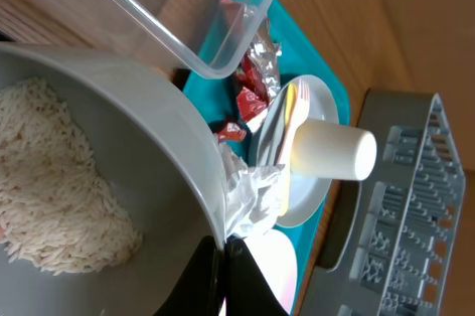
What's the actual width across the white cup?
6.2 cm wide.
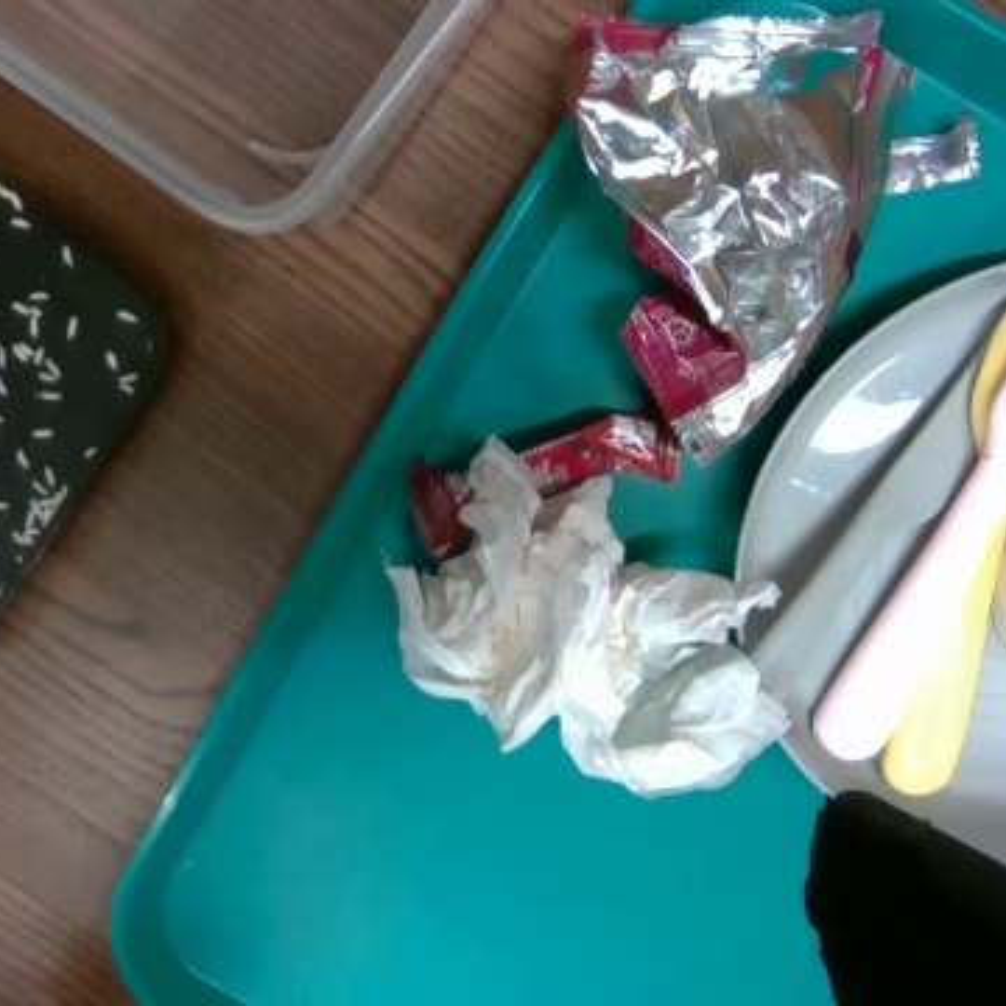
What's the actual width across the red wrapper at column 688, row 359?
2.1 cm wide.
